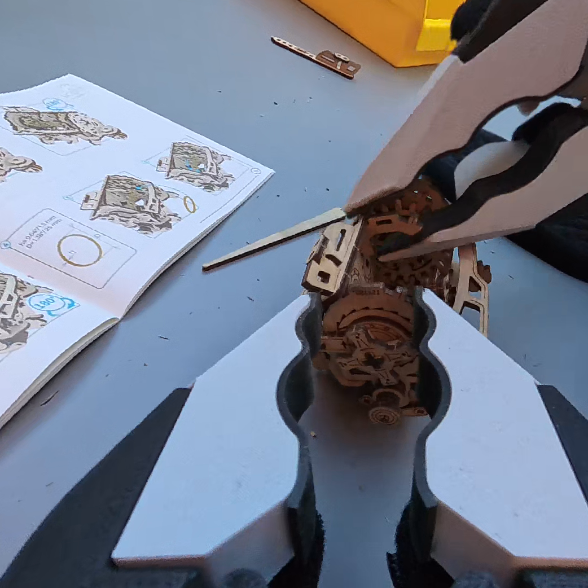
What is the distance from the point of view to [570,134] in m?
0.153

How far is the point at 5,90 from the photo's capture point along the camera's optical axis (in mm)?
305

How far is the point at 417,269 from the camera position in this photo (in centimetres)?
18.3

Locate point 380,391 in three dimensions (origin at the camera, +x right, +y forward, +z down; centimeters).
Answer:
(3.5, 16.8, 3.8)

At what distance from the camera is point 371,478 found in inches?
6.87

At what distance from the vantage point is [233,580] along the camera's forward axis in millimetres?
59

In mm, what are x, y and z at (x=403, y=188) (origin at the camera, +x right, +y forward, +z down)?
(42, 164, -38)

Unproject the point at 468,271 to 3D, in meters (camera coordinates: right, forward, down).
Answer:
(0.071, 0.172, -0.009)

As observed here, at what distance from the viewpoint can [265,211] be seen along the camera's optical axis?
0.922 ft

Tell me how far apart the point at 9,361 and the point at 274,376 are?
0.119 m

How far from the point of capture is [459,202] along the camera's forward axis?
0.581 feet

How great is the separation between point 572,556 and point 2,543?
0.156 m

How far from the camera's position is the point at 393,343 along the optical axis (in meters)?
0.153

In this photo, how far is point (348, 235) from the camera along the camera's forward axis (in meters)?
0.169
